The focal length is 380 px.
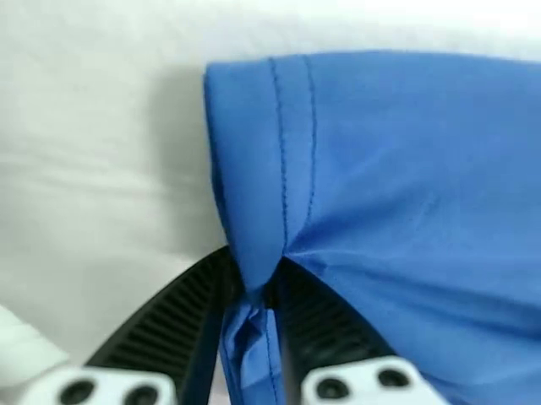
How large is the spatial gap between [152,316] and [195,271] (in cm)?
2.3

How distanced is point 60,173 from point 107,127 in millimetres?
26

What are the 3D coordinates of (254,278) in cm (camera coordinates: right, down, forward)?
(-0.6, 2.6, 13.2)

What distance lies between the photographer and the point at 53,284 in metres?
0.162

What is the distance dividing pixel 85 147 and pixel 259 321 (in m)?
0.088

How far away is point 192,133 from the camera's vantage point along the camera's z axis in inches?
5.37

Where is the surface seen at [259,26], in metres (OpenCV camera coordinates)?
(-0.004, -0.056, 0.121)

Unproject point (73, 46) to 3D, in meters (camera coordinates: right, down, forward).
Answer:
(-0.064, -0.050, 0.124)

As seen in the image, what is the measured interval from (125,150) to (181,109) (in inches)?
1.04

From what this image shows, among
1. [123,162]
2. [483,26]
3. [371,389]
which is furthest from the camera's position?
[123,162]

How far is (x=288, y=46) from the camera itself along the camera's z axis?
0.406ft

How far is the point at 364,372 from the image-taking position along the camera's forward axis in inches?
2.96

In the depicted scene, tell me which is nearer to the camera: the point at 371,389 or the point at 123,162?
the point at 371,389

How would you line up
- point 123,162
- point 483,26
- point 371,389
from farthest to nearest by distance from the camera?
point 123,162
point 483,26
point 371,389

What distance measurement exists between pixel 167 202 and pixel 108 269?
0.041 metres

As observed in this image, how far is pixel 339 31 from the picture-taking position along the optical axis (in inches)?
4.72

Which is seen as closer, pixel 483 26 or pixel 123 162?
pixel 483 26

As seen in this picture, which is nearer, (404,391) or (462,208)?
(404,391)

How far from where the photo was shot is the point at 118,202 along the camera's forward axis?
14.7 cm

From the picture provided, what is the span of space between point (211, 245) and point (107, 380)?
87 millimetres

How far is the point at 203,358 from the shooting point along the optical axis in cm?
9.0

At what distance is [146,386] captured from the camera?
0.073 metres

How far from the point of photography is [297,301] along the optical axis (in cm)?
10.4
